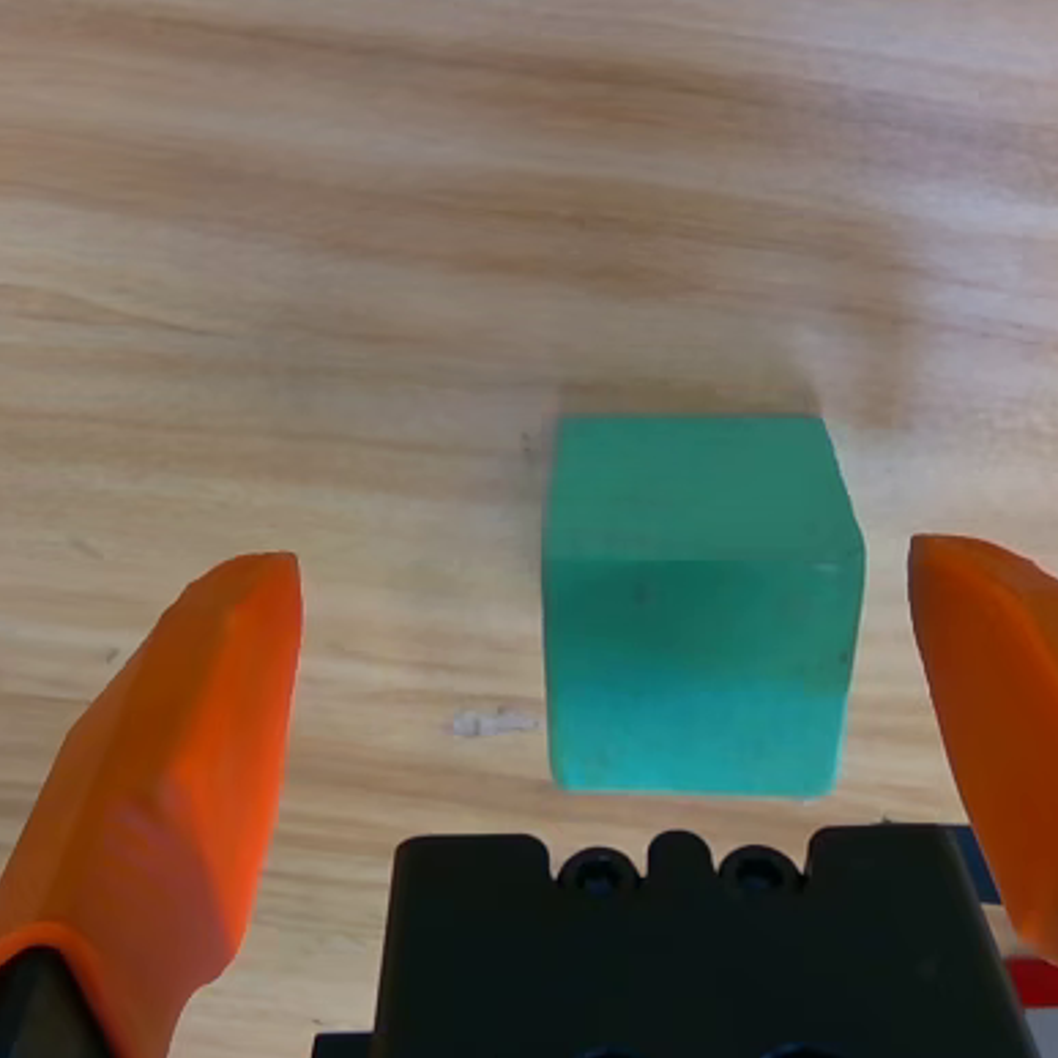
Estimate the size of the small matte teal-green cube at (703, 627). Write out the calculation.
Physical span ≈ 5.5 cm
Edges: (703, 416), (703, 794)
Span in pixels = 794 - 416 = 378 px
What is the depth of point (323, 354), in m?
0.165
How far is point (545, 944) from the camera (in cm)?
7.1
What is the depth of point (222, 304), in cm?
16.2
